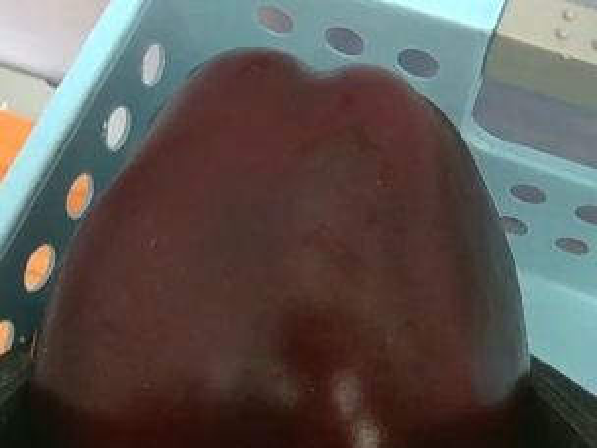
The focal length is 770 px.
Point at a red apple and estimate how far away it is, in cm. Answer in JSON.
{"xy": [279, 354], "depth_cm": 8.7}
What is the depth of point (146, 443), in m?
0.090
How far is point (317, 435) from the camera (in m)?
0.086
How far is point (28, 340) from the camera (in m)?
0.132
